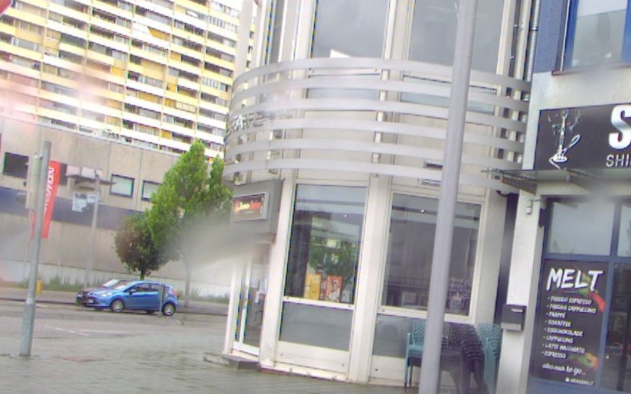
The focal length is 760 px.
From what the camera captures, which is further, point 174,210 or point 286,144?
point 174,210

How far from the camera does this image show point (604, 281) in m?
10.6

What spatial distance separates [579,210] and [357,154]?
12.6 ft

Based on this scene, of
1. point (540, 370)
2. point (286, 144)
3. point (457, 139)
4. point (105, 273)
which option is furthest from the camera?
point (105, 273)

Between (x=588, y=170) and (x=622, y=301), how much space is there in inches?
73.8

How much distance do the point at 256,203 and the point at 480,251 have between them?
13.5 ft

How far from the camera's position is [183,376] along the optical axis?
1151 centimetres

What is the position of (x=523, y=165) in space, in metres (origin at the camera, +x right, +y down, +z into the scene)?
(3.27, -0.49, 11.77)

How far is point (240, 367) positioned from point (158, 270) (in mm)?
44714

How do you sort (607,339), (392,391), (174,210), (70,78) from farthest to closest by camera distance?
(174,210)
(392,391)
(607,339)
(70,78)

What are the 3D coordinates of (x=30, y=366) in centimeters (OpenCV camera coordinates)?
(-414, 240, 1144)

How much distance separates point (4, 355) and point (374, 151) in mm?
6710

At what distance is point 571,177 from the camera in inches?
398

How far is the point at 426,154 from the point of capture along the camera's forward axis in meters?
12.0

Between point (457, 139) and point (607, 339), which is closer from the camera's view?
point (457, 139)

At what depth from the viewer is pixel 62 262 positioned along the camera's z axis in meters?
57.2

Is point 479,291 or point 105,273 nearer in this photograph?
point 479,291

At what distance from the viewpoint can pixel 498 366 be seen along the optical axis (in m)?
11.5

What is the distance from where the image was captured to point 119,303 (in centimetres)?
3326

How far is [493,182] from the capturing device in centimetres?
1207

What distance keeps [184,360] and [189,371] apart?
186cm

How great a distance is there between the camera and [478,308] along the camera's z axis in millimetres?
12168

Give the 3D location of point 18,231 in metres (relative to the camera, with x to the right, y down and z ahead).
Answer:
(-20.35, 2.55, 55.81)
